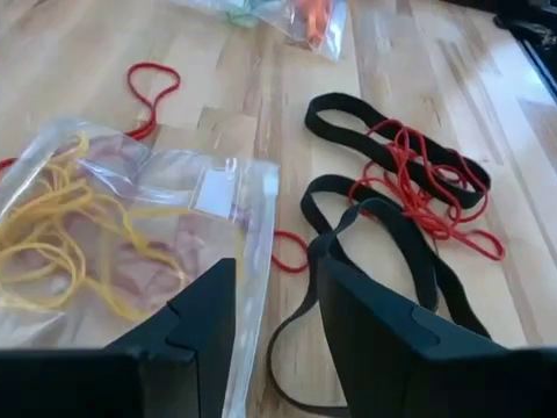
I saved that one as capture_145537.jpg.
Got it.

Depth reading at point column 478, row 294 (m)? It's 0.246 m away.
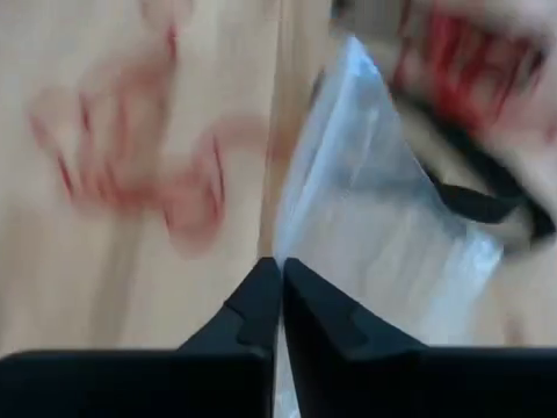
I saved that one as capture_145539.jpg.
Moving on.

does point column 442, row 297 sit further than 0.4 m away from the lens no
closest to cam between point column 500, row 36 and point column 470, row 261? Pretty sure it's point column 470, row 261.
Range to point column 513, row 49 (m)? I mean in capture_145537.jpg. Its depth is about 0.499 m.
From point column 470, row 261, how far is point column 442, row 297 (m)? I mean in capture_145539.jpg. It comes to 0.028 m.
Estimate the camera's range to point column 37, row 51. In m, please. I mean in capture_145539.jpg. It's about 0.254 m away.
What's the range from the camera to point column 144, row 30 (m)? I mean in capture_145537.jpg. The camera is 0.338 m from point column 144, row 30.
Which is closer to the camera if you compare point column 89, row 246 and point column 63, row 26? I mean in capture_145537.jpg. Pretty sure it's point column 89, row 246.
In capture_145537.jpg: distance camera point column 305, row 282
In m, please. 0.218 m, roughly.
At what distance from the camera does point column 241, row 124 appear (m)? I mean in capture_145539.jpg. Approximately 0.242 m.
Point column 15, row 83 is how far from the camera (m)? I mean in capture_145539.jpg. Roughly 0.243 m from the viewpoint.
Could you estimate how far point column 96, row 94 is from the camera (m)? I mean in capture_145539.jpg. Its depth is about 0.244 m.
